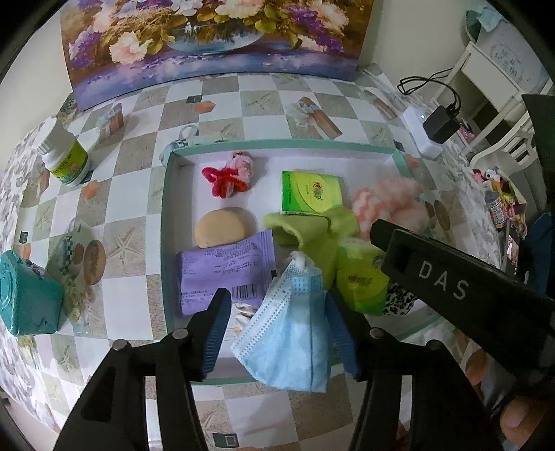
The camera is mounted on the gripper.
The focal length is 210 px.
| distance from camera to the teal-rimmed white tray at (x=166, y=222) (mm) | 187 |
| farther object (the purple packet at (x=225, y=273) | the red-pink toy at (x=228, y=173)) | red-pink toy |
| depth of the tan puff at (x=222, y=230) (mm) | 194 |
